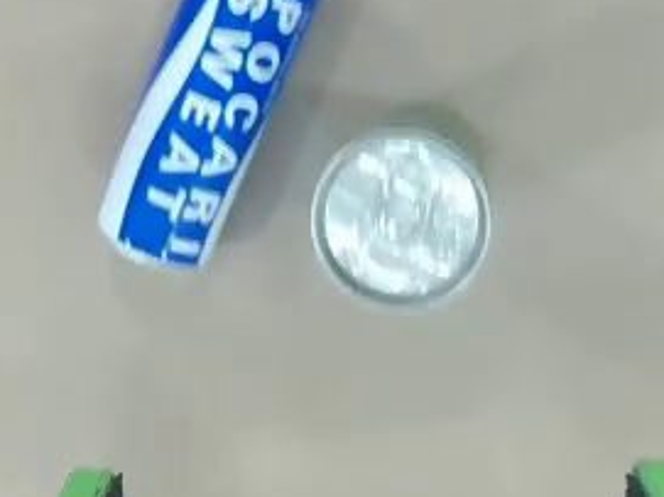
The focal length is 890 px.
[request] Is point x=547, y=108 less than 30cm out from the lens?
[reply] no
[request] In three-dimensional space, how far apart are point x=599, y=165 and point x=547, y=108?
[reply] around 3.3cm
[request] depth of point x=131, y=175
[reply] around 35.0cm
[request] distance from point x=50, y=329 to point x=131, y=175?
[reply] around 12.0cm
[request] What's the depth of point x=50, y=329 in this frame?
[reply] around 42.7cm
